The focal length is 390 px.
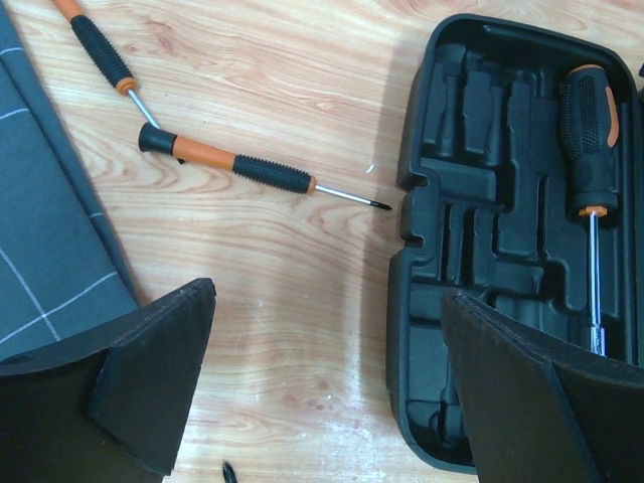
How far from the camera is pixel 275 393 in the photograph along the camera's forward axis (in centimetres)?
21.0

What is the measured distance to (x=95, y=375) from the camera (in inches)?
2.96

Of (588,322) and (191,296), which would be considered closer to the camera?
(191,296)

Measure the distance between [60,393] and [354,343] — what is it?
0.558 ft

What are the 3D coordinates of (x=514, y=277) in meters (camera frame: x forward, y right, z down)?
(0.230, 0.110, 0.019)

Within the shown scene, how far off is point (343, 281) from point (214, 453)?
11.2cm

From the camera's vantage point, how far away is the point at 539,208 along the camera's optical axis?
0.23 metres

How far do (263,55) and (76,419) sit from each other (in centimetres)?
22.4

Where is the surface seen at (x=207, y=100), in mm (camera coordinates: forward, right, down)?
(229, -70, -85)

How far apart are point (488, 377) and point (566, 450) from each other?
1.34 inches

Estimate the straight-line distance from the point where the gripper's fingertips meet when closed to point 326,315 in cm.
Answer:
7.5

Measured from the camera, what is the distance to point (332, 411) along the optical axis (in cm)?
21.4

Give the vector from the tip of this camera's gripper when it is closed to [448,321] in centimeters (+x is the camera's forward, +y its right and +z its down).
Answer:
(-0.9, 4.4, 0.9)

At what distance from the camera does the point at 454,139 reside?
225 mm

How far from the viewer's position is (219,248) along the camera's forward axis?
21.7 cm

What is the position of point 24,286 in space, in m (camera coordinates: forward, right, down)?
(0.187, -0.146, 0.020)

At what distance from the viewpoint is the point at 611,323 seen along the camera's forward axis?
0.738ft

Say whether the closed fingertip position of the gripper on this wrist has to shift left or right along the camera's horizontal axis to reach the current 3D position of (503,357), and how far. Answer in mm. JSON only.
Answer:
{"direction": "right", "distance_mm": 44}

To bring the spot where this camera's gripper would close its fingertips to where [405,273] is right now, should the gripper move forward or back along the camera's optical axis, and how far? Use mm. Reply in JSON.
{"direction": "forward", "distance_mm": 50}

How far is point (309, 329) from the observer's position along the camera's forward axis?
0.22 m

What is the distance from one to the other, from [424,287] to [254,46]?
17.6cm

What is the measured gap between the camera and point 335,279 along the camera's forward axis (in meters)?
0.23

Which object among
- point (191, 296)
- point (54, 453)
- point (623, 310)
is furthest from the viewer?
point (623, 310)

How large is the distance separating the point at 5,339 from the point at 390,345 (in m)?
0.19

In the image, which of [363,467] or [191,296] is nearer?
[191,296]

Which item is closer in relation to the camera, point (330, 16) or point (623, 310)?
point (623, 310)

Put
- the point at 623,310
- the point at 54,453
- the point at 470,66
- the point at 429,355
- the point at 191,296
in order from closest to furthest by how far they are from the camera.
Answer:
the point at 54,453, the point at 191,296, the point at 429,355, the point at 623,310, the point at 470,66
